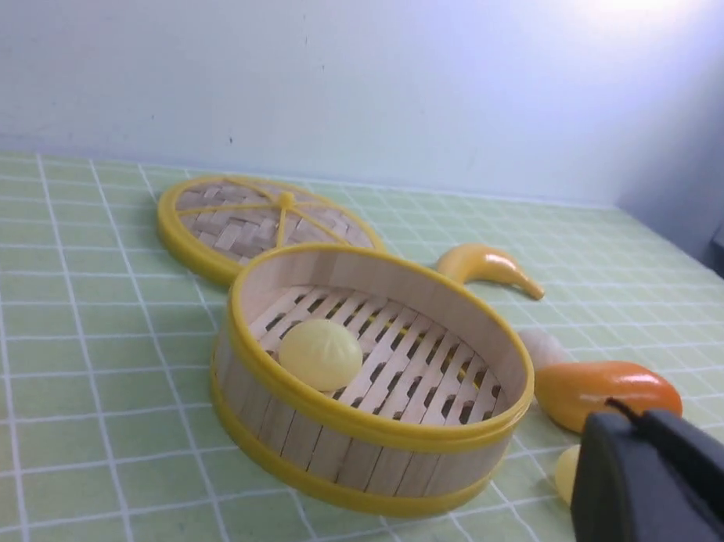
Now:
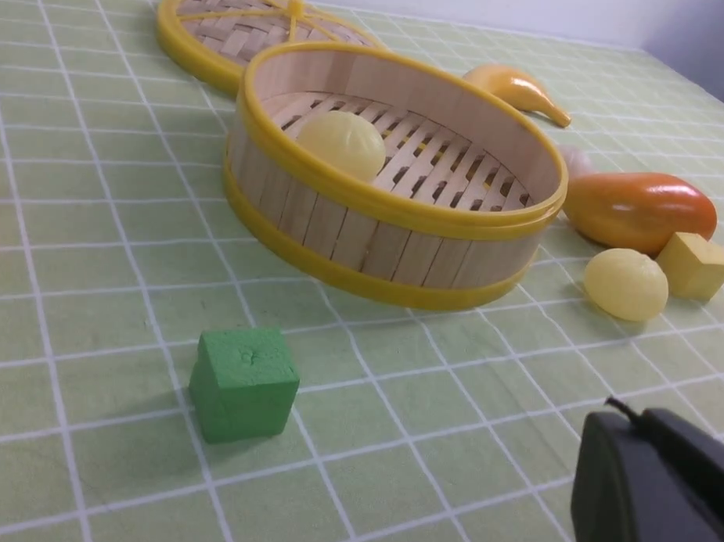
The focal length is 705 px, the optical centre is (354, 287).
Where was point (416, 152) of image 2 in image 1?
[393, 344]
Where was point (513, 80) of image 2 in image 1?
[487, 256]
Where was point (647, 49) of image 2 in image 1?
[621, 206]
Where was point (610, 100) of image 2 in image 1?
[584, 266]
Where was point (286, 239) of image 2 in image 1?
[266, 450]
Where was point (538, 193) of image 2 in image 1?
[509, 387]
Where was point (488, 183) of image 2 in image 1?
[463, 371]
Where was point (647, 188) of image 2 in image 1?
[612, 378]
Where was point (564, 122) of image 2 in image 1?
[538, 295]
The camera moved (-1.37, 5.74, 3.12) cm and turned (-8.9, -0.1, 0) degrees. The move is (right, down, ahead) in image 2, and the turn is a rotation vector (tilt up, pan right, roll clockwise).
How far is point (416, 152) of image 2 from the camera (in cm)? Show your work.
In image 1: (393, 344)
Lens distortion: small
Corrected for the turn = (393, 344) rotated by (8.9, 0.1, 0) degrees = (394, 234)
Parallax in y = 234 - 152 = 82 px
Pixels from centre = 234 - 287 = -53 px
Depth = (focal length * move down - pixels from centre * move ahead) / parallax = (705 * 5.74 - (-53) * 3.12) / 82 = (4046.7 - (-165.36)) / 82 = 4212.06 / 82 = 51.4 cm
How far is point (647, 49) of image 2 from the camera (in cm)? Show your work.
In image 1: (621, 206)
Lens distortion: small
Corrected for the turn = (621, 206) rotated by (8.9, 0.1, 0) degrees = (631, 92)
Parallax in y = 92 - 49 = 43 px
Pixels from centre = 92 - 287 = -195 px
Depth = (focal length * move down - pixels from centre * move ahead) / parallax = (705 * 5.74 - (-195) * 3.12) / 43 = (4046.7 - (-608.4)) / 43 = 4655.1 / 43 = 108.3 cm
